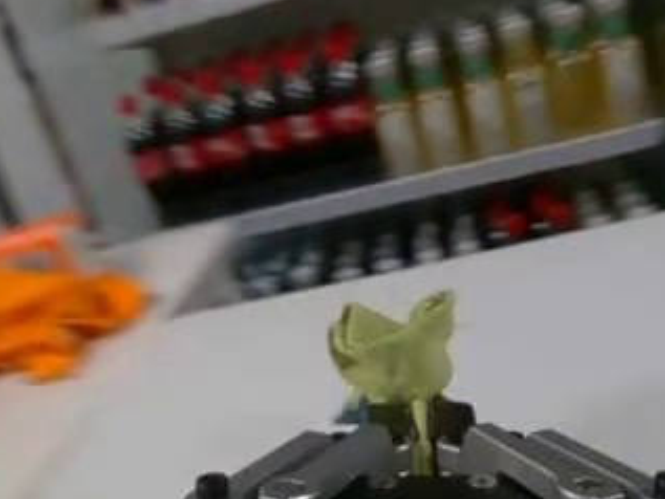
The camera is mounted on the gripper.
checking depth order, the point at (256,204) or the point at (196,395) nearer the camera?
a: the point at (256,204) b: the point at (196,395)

b

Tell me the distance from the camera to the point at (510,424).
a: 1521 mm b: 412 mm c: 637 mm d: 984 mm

b

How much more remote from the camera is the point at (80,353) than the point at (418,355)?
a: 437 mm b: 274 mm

a

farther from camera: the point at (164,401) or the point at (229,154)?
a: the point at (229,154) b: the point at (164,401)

a

